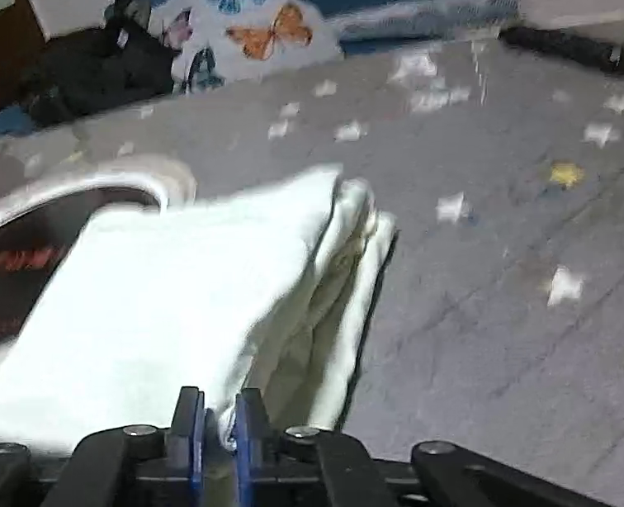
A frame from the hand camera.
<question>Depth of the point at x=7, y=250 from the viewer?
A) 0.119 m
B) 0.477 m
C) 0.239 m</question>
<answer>B</answer>
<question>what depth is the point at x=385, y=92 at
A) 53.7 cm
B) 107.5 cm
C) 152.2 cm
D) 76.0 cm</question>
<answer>A</answer>
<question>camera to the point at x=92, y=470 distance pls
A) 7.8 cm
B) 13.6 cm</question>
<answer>A</answer>
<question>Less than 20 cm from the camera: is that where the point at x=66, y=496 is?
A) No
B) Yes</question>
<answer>B</answer>
